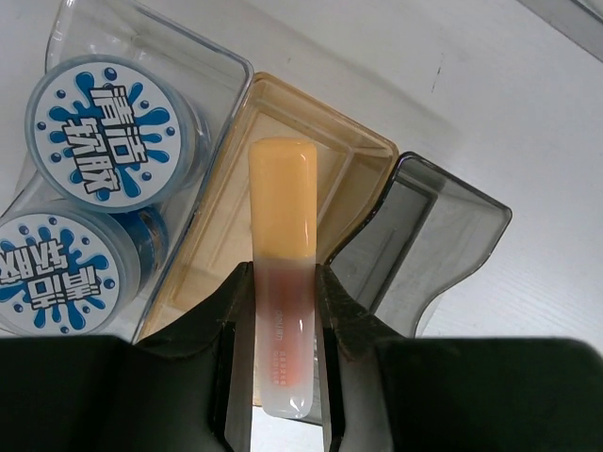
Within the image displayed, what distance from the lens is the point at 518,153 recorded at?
10.37 inches

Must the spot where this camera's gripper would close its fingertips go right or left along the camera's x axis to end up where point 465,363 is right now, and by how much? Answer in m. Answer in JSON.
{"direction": "right", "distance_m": 0.020}

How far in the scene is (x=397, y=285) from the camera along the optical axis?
0.266m

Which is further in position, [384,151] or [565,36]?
[565,36]

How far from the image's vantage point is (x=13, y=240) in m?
0.154

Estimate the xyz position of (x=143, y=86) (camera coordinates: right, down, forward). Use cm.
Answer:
(-6.4, -5.8, 14.6)

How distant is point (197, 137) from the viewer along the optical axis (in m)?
0.176

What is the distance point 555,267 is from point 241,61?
0.283 metres

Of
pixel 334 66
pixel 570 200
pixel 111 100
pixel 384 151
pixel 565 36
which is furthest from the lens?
pixel 570 200

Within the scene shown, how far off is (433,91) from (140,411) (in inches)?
9.90

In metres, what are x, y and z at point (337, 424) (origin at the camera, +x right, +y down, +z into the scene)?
(0.007, 0.037, 0.071)

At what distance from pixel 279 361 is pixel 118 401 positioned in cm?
11.8

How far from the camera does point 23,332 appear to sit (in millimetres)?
163

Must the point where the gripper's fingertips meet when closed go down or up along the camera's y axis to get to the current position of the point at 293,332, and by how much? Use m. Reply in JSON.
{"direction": "down", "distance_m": 0.023}

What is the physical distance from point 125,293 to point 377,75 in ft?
0.630

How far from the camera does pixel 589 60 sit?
0.836ft

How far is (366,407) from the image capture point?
0.052 metres

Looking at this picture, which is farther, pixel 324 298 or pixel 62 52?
pixel 62 52

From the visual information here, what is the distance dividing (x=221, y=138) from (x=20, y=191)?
5.72 inches

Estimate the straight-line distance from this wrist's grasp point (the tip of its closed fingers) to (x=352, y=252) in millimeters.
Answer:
117

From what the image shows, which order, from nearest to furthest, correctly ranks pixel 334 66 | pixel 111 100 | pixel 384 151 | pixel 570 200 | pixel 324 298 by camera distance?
pixel 324 298 → pixel 111 100 → pixel 384 151 → pixel 334 66 → pixel 570 200

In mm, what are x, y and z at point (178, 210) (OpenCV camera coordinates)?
(-79, -13, 232)

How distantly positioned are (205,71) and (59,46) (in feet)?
0.258

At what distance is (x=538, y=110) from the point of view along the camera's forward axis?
258 mm

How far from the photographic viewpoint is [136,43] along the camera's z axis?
206 millimetres

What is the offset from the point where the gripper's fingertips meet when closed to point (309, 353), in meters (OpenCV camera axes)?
(0.008, 0.034, 0.000)

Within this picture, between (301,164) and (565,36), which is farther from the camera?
(565,36)
